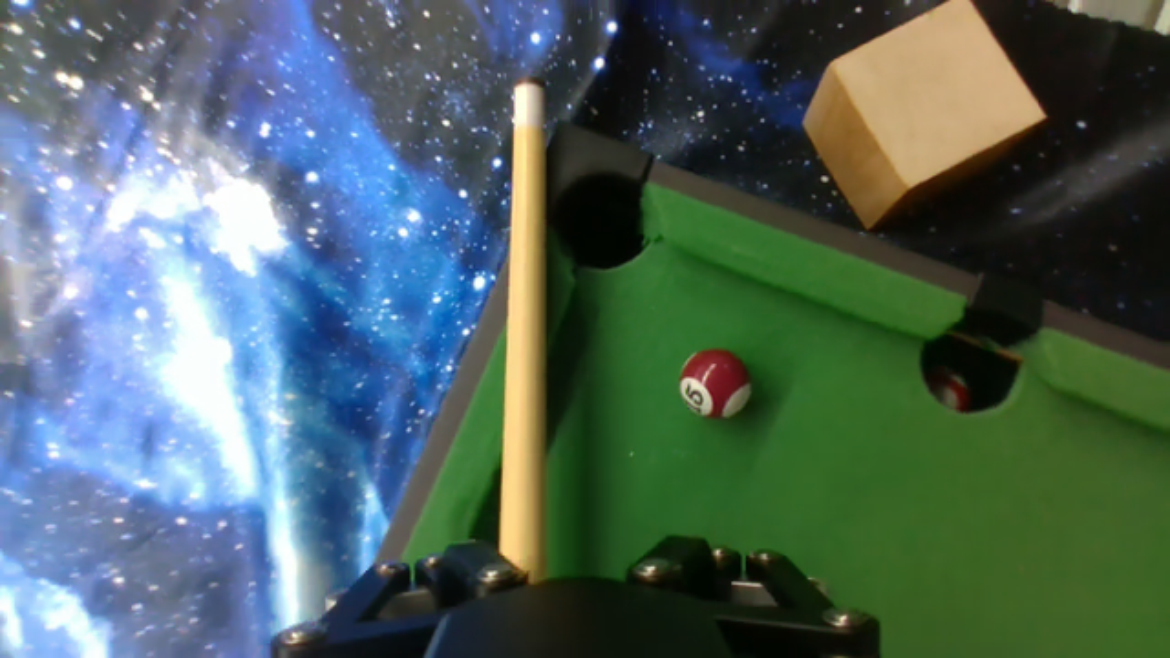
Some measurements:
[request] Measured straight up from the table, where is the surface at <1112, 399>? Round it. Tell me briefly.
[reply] Its height is 6 centimeters.
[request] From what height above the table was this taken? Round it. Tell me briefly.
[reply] The camera is at 36 centimeters.
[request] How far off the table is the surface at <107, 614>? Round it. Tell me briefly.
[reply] It's 0 centimeters up.
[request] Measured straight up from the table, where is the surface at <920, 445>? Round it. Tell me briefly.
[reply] It's 5 centimeters up.
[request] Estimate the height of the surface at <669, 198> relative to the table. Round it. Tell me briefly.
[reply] It's 7 centimeters up.
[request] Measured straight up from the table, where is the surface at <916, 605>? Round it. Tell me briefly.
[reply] Its height is 5 centimeters.
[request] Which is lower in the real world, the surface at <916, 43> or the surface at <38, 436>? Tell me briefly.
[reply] The surface at <38, 436> is lower.
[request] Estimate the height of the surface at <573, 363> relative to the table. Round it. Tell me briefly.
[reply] It's 5 centimeters up.
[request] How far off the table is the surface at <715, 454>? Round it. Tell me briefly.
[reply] Its height is 5 centimeters.
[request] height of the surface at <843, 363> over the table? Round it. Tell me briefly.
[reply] It's 5 centimeters up.
